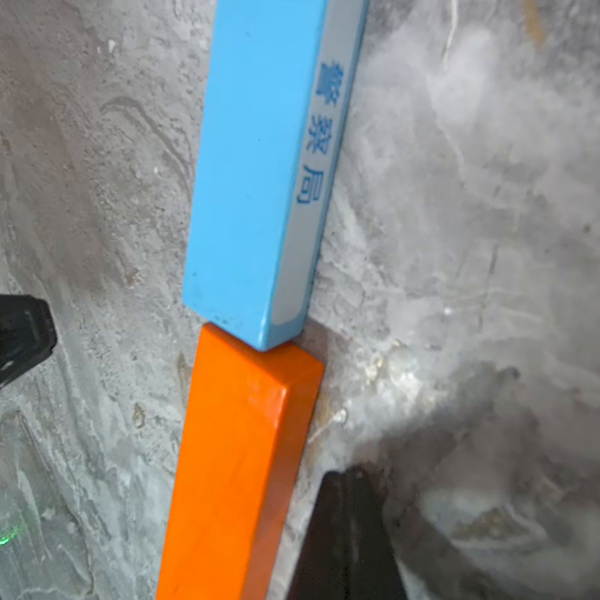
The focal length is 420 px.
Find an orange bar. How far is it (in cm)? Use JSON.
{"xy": [252, 396], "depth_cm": 9.2}
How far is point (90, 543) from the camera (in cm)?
17.4
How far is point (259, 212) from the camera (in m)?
0.086
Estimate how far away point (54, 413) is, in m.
0.179
